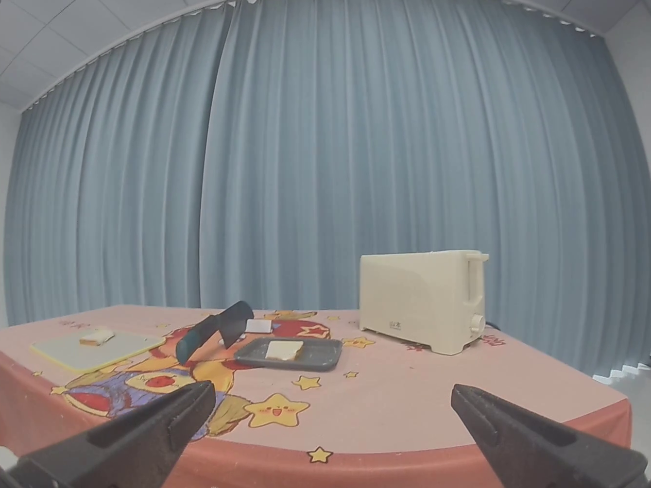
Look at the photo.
- I'm wondering whether the cream toaster is less wide than 7 centimeters.
- no
